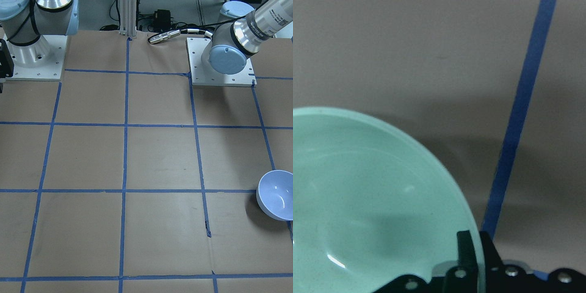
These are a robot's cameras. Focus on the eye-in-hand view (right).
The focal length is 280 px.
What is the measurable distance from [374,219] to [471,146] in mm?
77

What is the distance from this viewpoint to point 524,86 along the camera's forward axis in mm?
177

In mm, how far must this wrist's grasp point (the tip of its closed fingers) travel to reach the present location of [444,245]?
19

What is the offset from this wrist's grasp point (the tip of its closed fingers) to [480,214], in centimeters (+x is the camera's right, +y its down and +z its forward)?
(0.7, -1.3, 2.9)

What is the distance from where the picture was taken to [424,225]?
176 mm

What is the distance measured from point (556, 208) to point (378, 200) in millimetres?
115

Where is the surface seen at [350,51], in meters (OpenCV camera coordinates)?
(-0.057, -0.062, 0.186)

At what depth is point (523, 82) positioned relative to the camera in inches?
6.96

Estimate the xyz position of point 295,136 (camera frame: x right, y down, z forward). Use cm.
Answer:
(-7.9, -0.6, 15.9)

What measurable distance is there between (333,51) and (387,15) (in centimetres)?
4.2

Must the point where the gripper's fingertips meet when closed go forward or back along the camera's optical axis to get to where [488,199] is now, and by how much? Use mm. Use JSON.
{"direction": "forward", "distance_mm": 27}

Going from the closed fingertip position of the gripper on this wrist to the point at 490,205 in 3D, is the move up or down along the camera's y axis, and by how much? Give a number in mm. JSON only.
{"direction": "up", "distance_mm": 19}

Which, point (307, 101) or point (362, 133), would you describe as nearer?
point (362, 133)

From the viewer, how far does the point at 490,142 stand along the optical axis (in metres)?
0.18

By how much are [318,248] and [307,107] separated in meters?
0.09

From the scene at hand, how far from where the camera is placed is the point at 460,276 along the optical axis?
0.362 feet

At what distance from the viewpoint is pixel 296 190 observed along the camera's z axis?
6.94 inches

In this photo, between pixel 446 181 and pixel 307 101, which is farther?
pixel 307 101

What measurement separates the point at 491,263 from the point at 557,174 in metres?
0.09

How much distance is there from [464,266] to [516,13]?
0.15 metres

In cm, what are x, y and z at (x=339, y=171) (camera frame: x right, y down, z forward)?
(-6.1, 1.5, 17.6)

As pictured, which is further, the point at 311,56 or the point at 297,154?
the point at 311,56

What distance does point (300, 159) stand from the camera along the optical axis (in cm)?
17.0

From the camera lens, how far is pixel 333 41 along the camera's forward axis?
0.614 ft

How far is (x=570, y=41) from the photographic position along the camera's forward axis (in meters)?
0.17
